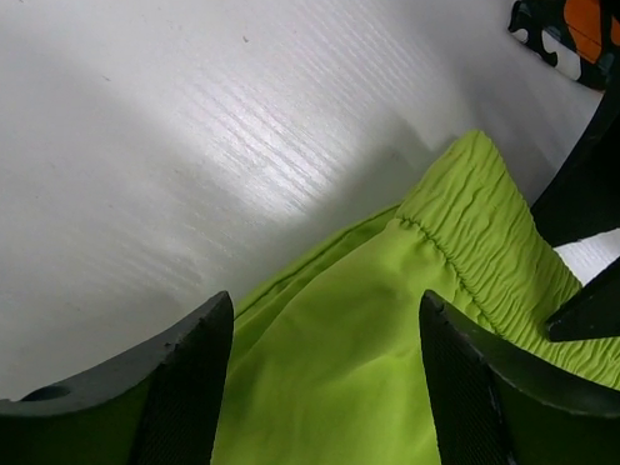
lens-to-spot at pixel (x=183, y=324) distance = 11.8 centimeters
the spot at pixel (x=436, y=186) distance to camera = 18.1 centimeters
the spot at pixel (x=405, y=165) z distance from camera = 21.2 centimeters
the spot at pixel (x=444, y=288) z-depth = 18.5 centimeters
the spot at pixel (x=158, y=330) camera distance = 17.2 centimeters
